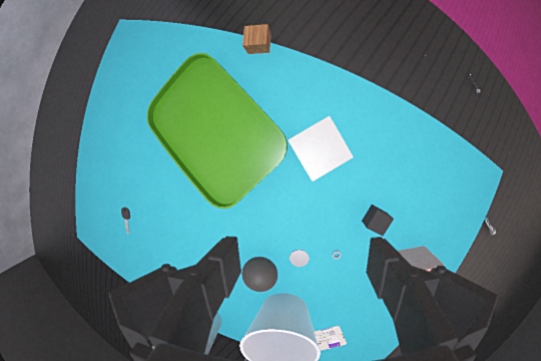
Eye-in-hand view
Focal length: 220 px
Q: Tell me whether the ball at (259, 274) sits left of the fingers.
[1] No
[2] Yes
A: 2
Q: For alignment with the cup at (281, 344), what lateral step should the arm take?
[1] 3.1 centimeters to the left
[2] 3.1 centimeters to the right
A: 1
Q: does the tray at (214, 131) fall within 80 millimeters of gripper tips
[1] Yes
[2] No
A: 2
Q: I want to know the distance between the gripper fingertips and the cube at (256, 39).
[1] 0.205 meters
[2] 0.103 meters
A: 1
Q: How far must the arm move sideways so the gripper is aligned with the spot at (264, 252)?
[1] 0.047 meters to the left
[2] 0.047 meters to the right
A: 1
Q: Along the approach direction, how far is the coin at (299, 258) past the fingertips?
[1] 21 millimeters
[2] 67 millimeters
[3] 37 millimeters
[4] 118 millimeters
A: 4
